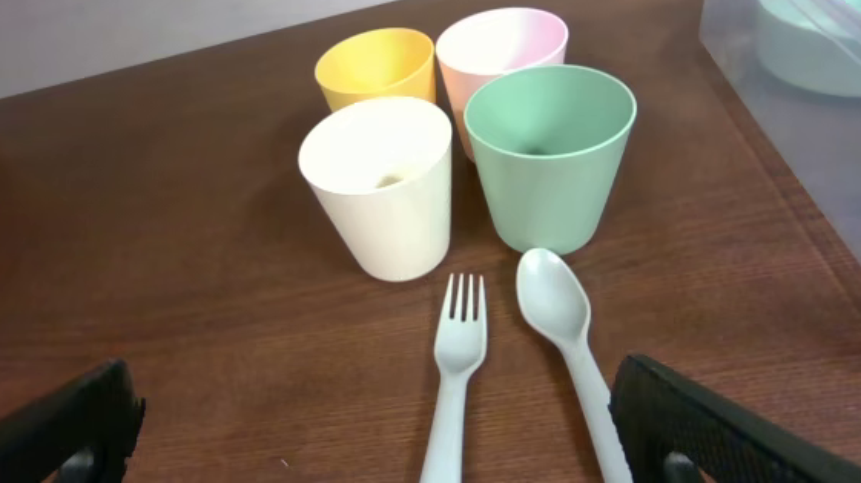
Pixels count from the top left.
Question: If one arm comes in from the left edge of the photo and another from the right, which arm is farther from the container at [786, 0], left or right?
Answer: Left

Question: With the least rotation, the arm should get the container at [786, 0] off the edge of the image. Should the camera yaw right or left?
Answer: Left

